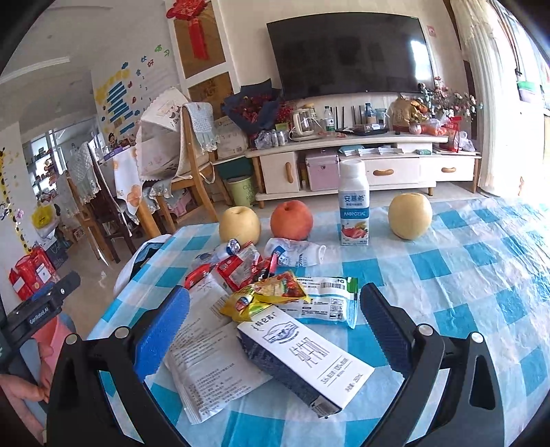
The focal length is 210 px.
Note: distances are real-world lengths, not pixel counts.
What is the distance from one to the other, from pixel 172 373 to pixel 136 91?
8.287 ft

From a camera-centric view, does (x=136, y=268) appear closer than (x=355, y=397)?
No

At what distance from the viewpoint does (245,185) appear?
5.252 ft

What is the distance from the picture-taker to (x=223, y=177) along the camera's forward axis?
1640 mm

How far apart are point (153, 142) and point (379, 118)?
1.65 metres

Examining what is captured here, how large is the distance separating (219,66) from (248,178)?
102.0 cm

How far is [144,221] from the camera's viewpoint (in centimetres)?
130.9

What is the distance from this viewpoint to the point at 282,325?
195mm

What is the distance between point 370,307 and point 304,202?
1.46m

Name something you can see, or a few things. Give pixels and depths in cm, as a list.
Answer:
- flattened milk carton (306, 361): 14.8 cm
- white printed packet (210, 364): 17.9 cm
- blue-checked tabletop (447, 275): 22.5 cm
- yogurt bottle (354, 206): 30.3 cm
- yellow snack wrapper (265, 296): 21.8 cm

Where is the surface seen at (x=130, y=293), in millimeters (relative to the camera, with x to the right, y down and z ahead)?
(-294, 132, 336)

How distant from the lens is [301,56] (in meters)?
1.16

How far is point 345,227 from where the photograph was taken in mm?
328

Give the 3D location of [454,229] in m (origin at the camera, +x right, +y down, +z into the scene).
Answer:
(0.337, 0.003, 0.296)

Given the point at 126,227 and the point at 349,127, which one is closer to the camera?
the point at 126,227

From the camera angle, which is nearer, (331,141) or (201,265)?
(201,265)

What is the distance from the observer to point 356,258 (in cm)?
31.2

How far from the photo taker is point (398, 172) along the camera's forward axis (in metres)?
1.23
